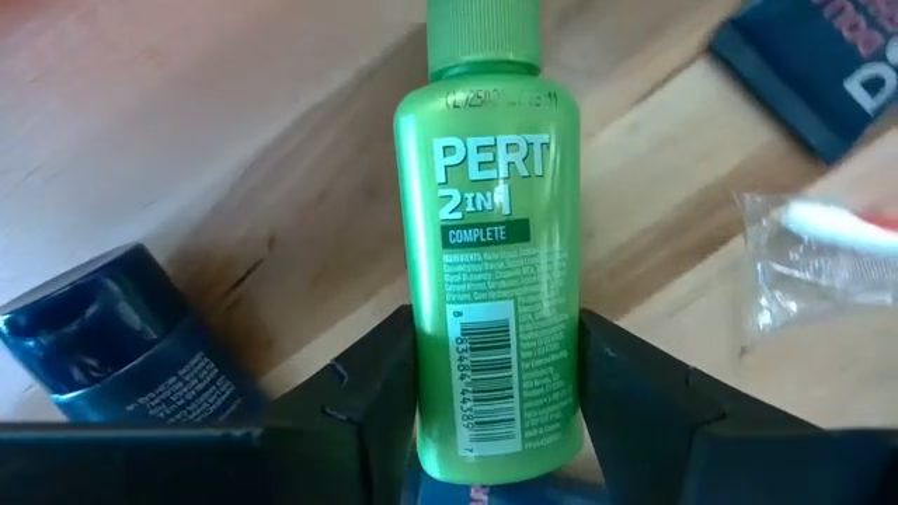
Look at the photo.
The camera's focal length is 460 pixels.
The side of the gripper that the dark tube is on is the left.
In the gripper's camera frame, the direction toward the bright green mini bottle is up.
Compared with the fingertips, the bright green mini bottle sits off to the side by 0.4 centimeters left.
